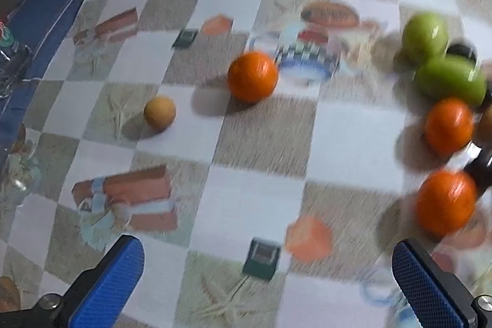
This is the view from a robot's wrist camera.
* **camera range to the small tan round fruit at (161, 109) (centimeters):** 21
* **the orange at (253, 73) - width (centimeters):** 4
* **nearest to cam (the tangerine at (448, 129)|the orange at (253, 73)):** tangerine
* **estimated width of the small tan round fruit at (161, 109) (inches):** 1
